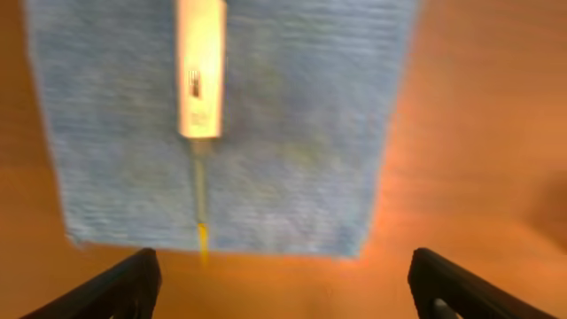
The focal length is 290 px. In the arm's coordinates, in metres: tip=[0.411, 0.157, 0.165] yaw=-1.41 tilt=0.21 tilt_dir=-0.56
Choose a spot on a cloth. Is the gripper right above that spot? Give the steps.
Cloth: at (315, 50)
Where the gripper would land: (264, 141)
Offset right in the image: about 0.045 m
Offset up in the image: about 0.078 m
Image right, in the arm's axes = (cos(yaw), sin(yaw)) = (cos(-1.41), sin(-1.41)) = (0.160, -0.987)
Image up, in the arm's axes = (-sin(yaw), cos(yaw)) = (0.987, 0.160)
Move = offset right * image right + offset up * image up = 0.045 * (0.160, -0.987) + 0.078 * (0.987, 0.160) = (0.084, -0.032) m
Target = tip + move = (0.411, 0.157) + (0.084, -0.032) = (0.495, 0.125) m
Length of the move = sqrt(0.084^2 + (-0.032)^2) = 0.090 m
Lined up (within 0.02 m)? 0.090 >= 0.02, so no
